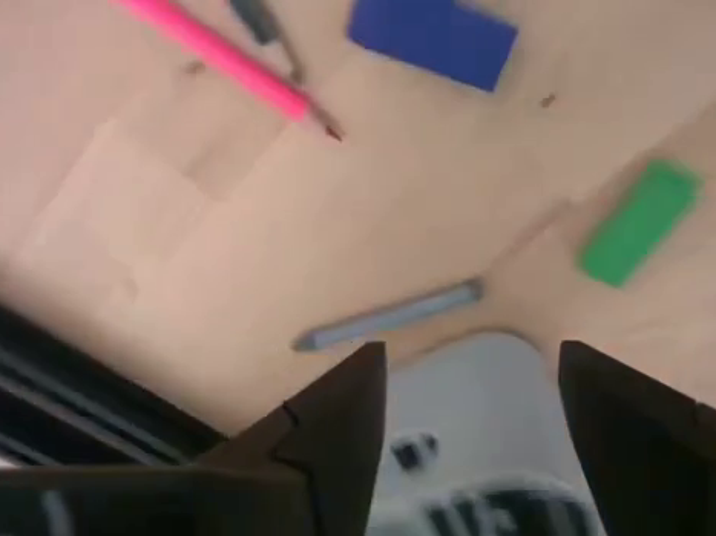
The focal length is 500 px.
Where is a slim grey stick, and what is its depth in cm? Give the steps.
Pixel: (388, 316)
Endpoints: (294, 348), (484, 287)
Span in pixels = √((484 - 294)² + (348 - 287)²) = 200 px
Physical span ≈ 9.0 cm
Distance from the camera = focal length × physical span / span in pixels = 500 × 9.0 / 200 = 22.5 cm
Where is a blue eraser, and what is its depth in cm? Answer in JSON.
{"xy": [434, 39], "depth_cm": 15.4}
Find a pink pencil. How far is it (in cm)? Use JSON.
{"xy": [229, 60], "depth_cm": 15.8}
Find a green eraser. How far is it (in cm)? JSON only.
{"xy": [640, 224], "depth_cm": 18.6}
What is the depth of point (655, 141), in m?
0.173
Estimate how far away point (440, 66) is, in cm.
15.8
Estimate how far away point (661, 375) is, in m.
0.229
